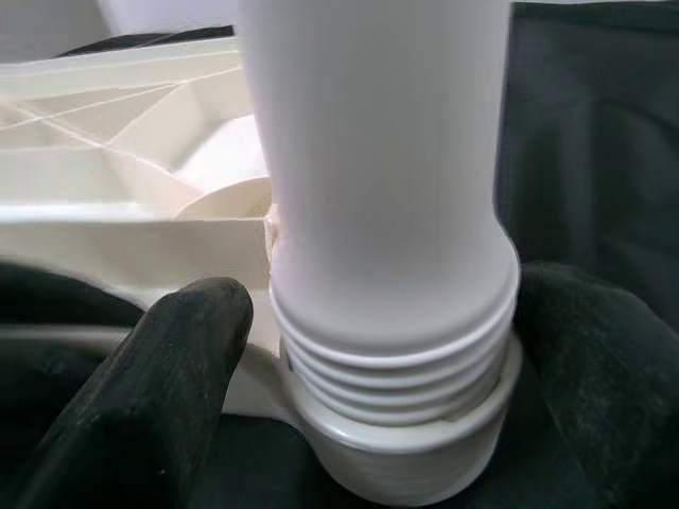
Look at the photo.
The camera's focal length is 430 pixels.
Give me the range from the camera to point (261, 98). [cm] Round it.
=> 6 cm
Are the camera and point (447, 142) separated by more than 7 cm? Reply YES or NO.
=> NO
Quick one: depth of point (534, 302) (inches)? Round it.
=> 3 in
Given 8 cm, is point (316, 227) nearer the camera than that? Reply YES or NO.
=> YES
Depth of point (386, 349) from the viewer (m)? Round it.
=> 0.07 m
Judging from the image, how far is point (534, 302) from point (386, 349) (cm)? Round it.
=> 3 cm
